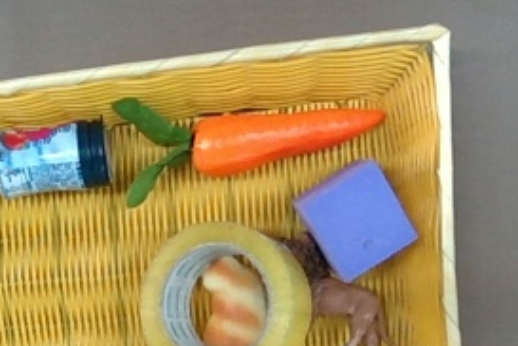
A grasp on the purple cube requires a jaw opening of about 6.1cm.
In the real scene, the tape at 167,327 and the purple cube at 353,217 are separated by 14.7cm, point to point.
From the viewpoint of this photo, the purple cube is 49.8cm away.
